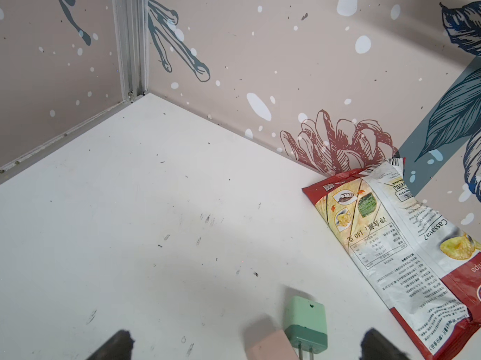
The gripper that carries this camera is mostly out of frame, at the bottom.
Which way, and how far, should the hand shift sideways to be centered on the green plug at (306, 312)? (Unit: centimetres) About 7.0 centimetres right.
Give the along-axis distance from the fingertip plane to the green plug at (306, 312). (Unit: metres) Still 0.122 metres.
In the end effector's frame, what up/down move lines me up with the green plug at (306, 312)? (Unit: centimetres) Go 12.8 centimetres down.
